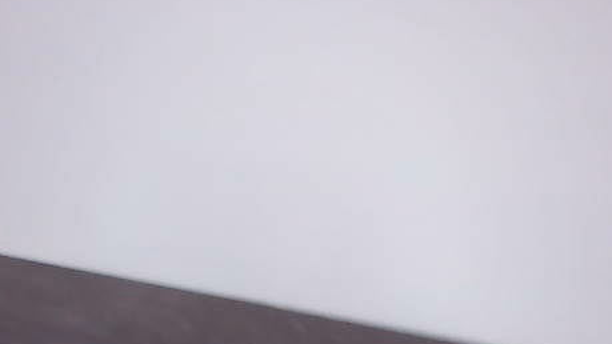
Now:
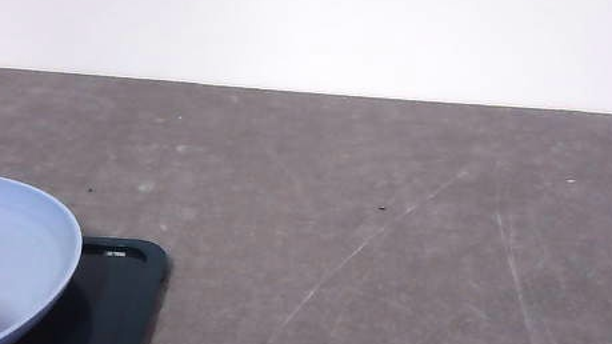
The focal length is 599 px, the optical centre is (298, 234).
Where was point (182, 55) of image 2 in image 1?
[257, 278]
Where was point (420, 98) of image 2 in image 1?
[478, 343]
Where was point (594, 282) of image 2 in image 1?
out of view
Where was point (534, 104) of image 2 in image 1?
out of view
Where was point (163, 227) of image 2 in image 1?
out of view
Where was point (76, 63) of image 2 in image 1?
[163, 274]
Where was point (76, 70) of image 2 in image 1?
[162, 280]
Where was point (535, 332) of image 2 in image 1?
out of view
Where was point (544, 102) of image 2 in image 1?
out of view
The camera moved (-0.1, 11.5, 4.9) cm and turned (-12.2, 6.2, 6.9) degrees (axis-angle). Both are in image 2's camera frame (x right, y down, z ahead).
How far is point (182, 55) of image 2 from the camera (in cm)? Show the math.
In image 1: (257, 278)
Lens distortion: small
With the camera's turn undone = (257, 278) rotated by (12.2, -6.2, -6.9) degrees = (189, 158)
Shift in y = 158 - 55 = 103 px
Pixels from centre = 158 - 234 = -76 px
Depth = (focal length * move down - pixels from centre * move ahead) / shift = (599 * 11.5 - (-76) * 4.9) / 103 = (6888.5 - (-372.4)) / 103 = 7260.9 / 103 = 70.5 cm
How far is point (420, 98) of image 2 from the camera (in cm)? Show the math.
In image 1: (478, 343)
Lens distortion: small
With the camera's turn undone = (478, 343) rotated by (12.2, -6.2, -6.9) degrees = (411, 196)
Shift in y = 196 - 98 = 98 px
Pixels from centre = 196 - 234 = -38 px
Depth = (focal length * move down - pixels from centre * move ahead) / shift = (599 * 11.5 - (-38) * 4.9) / 98 = (6888.5 - (-186.2)) / 98 = 7074.7 / 98 = 72.2 cm
